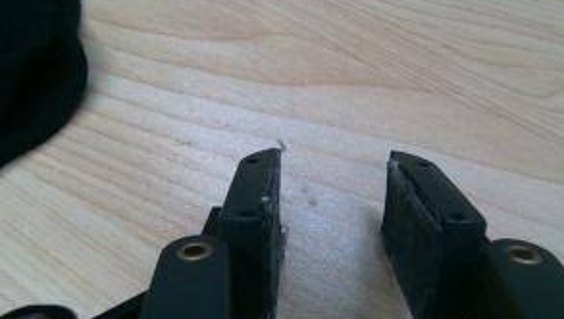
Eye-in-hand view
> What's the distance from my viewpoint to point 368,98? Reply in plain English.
The depth is 0.133 meters.
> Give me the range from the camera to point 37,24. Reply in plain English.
Roughly 0.148 meters.
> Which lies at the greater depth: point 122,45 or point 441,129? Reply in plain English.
Point 122,45, it's more distant.
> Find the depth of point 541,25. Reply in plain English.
I'd estimate 0.149 meters.
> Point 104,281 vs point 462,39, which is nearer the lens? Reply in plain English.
It looks like point 104,281 is nearer.
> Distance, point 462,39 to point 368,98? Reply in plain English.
About 0.045 meters, straight-line.
